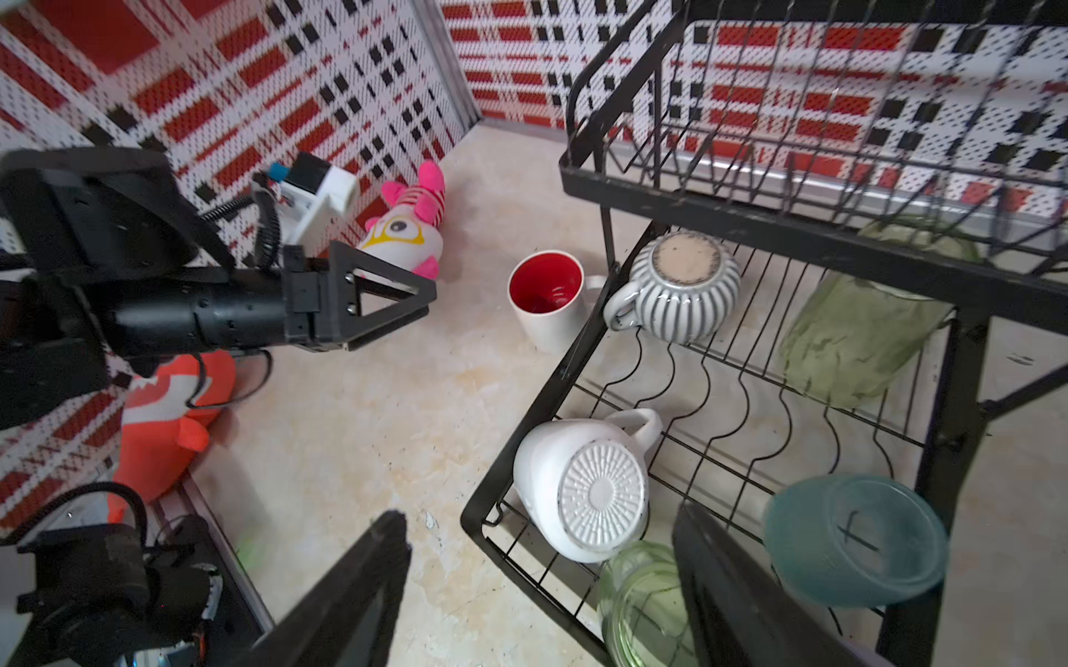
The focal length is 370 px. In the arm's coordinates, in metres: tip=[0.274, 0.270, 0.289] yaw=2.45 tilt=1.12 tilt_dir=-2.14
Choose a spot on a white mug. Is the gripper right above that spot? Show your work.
White mug: pixel (580, 476)
Spot straight below the gripper: (606, 592)
Error right in the picture ~ -0.011 m
Error up in the picture ~ 0.064 m
Picture right, in the arm's axes = (cos(yaw), sin(yaw)) = (cos(2.45), sin(2.45)) = (-0.770, 0.638)
Picture up, in the arm's axes = (-sin(yaw), cos(yaw)) = (-0.638, -0.770)
Move = error right * picture right + error up * picture up = -0.011 * (-0.770, 0.638) + 0.064 * (-0.638, -0.770) = (-0.032, -0.056) m
Target = tip + move = (0.274, 0.270) + (-0.032, -0.056) = (0.242, 0.214) m
Distance to move = sqrt((-0.032)**2 + (-0.056)**2) = 0.064 m
Lined up (within 0.02 m)? 0.064 >= 0.02, so no
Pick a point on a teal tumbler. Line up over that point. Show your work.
Teal tumbler: pixel (825, 522)
Spot straight below the gripper: (606, 592)
Error right in the picture ~ 0.131 m
Error up in the picture ~ 0.032 m
Picture right, in the arm's axes = (cos(yaw), sin(yaw)) = (cos(2.45), sin(2.45)) = (-0.770, 0.638)
Picture up, in the arm's axes = (-sin(yaw), cos(yaw)) = (-0.638, -0.770)
Move = error right * picture right + error up * picture up = 0.131 * (-0.770, 0.638) + 0.032 * (-0.638, -0.770) = (-0.121, 0.059) m
Target = tip + move = (0.274, 0.270) + (-0.121, 0.059) = (0.153, 0.329) m
Distance to move = sqrt((-0.121)**2 + 0.059**2) = 0.135 m
Already lined up (within 0.02 m)? 0.135 >= 0.02, so no
